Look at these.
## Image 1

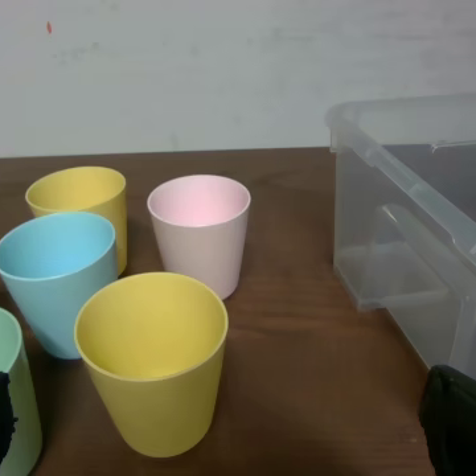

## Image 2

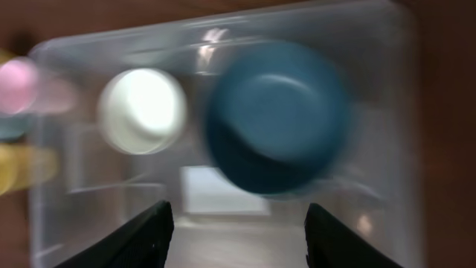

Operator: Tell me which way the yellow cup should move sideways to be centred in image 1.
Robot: right
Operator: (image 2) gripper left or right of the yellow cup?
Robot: right
